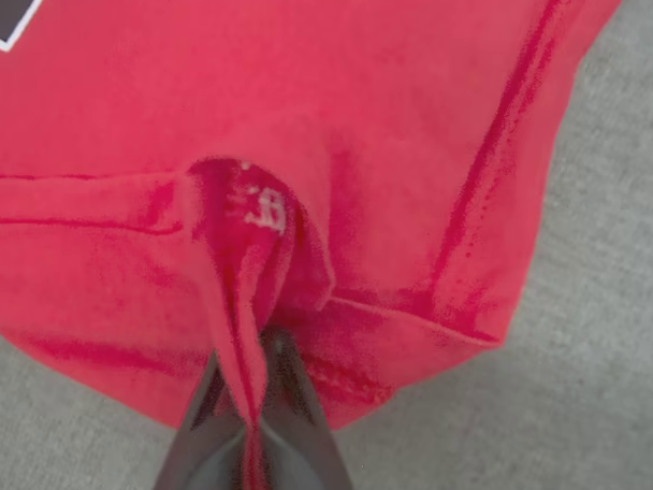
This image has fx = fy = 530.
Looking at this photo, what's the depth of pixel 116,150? 0.137 m
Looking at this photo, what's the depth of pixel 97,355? 0.132 m
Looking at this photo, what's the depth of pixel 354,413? 0.122 m
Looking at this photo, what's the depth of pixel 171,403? 0.130 m
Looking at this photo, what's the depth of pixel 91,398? 0.135 m
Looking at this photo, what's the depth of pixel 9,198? 0.136 m
